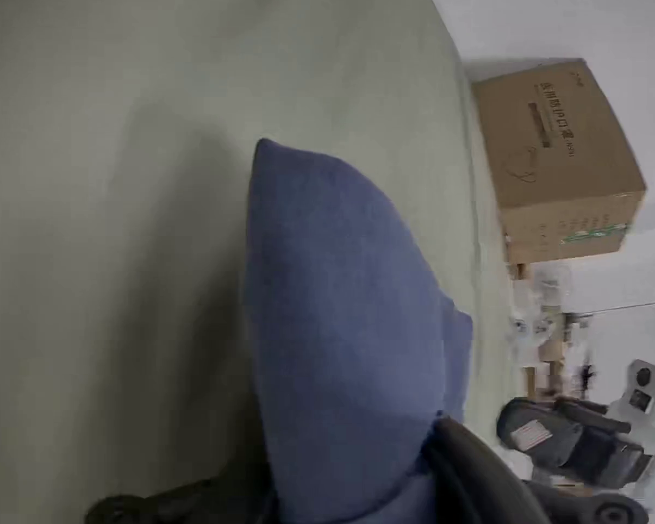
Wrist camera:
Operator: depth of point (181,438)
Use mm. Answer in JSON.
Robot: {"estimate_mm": 71}
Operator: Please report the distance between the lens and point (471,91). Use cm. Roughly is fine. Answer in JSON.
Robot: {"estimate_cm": 90}
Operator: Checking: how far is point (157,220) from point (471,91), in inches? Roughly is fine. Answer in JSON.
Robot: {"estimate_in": 45}
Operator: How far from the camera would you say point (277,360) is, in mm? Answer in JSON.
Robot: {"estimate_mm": 64}
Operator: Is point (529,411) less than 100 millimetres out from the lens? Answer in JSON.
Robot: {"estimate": false}
